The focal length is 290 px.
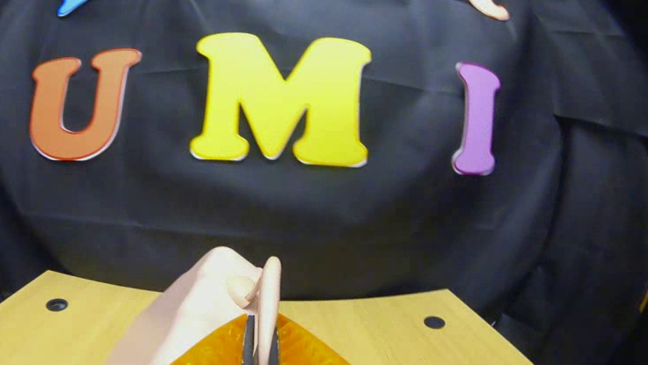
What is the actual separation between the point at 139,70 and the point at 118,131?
0.477 ft

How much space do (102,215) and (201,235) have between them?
0.225 m

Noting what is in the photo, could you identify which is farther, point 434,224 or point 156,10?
point 434,224

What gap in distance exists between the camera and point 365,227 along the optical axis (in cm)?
57.5

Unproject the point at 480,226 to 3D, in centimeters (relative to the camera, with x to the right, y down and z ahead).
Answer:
(42.7, 12.3, 65.7)

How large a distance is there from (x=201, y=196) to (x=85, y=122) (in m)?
0.312

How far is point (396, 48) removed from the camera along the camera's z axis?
0.541 meters

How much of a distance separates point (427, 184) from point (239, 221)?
412 millimetres

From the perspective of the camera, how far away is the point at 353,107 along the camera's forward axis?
52.8cm

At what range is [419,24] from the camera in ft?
1.819

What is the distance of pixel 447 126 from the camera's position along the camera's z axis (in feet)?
1.929

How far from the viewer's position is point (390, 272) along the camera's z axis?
0.618 metres

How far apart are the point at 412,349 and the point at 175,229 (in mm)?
534

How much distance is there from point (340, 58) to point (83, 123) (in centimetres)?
54.7

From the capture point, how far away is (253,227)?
516 mm

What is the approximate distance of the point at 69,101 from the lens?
1.231ft

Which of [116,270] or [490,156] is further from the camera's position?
[490,156]

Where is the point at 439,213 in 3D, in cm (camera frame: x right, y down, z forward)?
(27.7, 7.7, 62.0)

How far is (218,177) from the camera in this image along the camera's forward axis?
48.4 cm

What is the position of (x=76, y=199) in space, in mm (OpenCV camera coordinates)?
(-508, 32, 410)

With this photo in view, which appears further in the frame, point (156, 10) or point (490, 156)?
point (490, 156)
